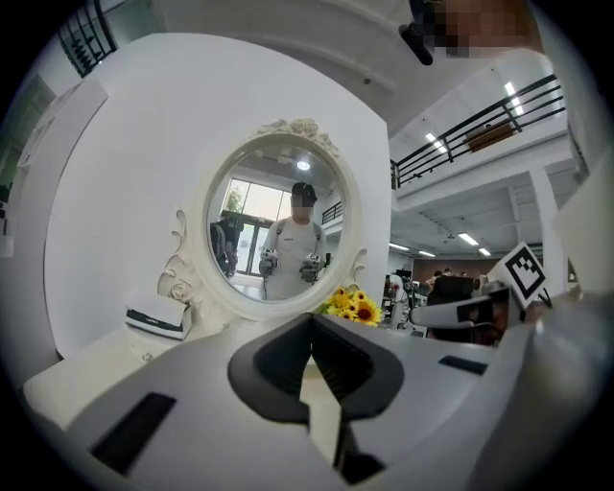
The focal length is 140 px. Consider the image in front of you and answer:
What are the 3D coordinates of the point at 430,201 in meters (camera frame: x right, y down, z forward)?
(2.058, -0.729, 1.990)

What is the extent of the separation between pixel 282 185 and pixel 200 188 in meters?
0.256

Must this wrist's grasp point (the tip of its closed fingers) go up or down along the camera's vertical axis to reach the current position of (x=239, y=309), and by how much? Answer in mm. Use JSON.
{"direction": "down", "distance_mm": 125}

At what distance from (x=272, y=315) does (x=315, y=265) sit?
0.201 metres

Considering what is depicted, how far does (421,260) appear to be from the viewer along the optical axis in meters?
5.170

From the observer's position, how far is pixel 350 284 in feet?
1.518

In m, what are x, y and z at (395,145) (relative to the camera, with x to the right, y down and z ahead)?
(2.797, -3.221, 3.730)

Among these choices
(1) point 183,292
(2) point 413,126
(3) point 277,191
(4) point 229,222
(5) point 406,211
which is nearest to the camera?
(1) point 183,292

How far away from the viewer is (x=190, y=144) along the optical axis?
34.1 cm

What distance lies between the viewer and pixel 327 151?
474mm

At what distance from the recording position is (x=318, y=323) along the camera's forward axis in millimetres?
97

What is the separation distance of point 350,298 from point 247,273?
1.012ft

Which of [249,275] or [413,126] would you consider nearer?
[249,275]

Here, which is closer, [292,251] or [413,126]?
[292,251]

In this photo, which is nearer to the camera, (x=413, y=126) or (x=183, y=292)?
(x=183, y=292)

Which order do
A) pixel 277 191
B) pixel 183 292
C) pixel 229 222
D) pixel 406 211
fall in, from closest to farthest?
pixel 183 292 → pixel 229 222 → pixel 277 191 → pixel 406 211

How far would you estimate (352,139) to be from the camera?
1.850 feet

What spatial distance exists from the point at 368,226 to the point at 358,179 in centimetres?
19.9

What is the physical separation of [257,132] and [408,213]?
320.1 centimetres

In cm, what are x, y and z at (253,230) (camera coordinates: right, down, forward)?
(-17.1, -4.3, 43.1)

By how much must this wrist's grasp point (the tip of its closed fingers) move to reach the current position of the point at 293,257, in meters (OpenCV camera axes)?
(-0.059, -0.012, 0.349)

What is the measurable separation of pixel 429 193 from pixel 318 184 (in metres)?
2.596

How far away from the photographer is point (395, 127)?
2.990 m

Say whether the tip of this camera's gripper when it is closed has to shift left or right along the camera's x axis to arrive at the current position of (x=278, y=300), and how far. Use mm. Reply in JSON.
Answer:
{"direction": "left", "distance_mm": 102}

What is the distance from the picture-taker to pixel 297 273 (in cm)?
45.5

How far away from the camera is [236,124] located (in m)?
0.395

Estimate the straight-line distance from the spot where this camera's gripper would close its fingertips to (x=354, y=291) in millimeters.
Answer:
403
